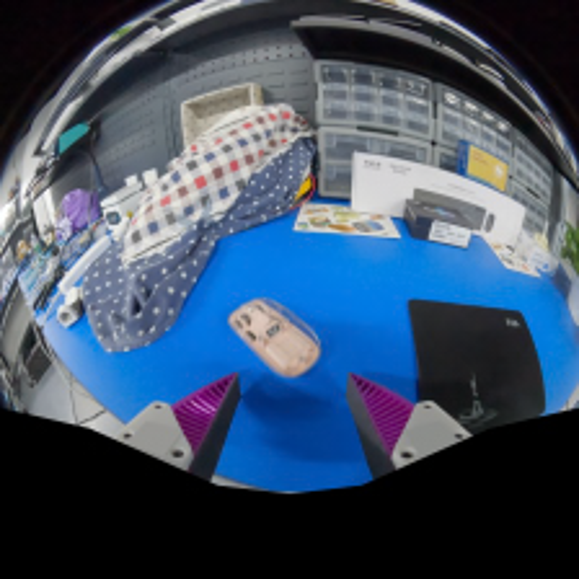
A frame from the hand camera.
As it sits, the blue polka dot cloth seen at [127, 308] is 13 centimeters tall.
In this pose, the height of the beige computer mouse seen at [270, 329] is 2 centimeters.
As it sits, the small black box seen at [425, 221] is 5 centimeters tall.
